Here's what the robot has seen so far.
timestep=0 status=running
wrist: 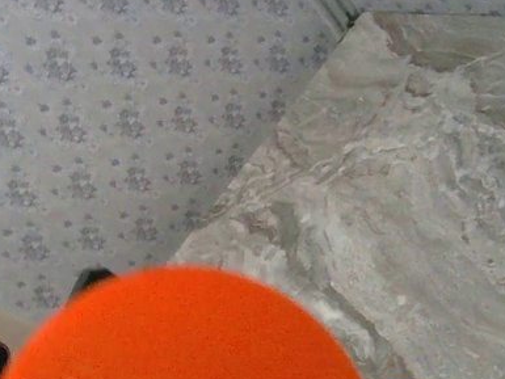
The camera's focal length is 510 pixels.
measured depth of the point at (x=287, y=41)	85 cm
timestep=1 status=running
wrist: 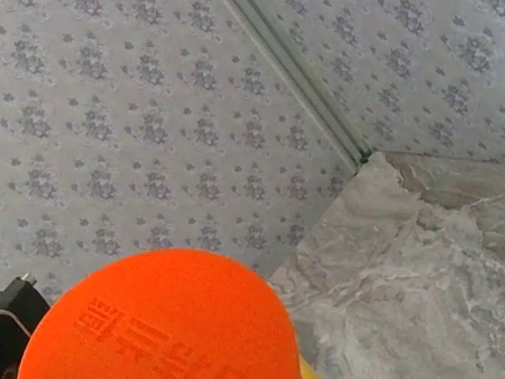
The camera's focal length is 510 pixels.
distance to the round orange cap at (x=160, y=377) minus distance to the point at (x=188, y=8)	-70 cm
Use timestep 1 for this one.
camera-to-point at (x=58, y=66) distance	70 cm
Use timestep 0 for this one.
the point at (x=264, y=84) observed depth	85 cm
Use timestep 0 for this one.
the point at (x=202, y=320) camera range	7 cm
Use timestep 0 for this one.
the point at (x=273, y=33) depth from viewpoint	83 cm
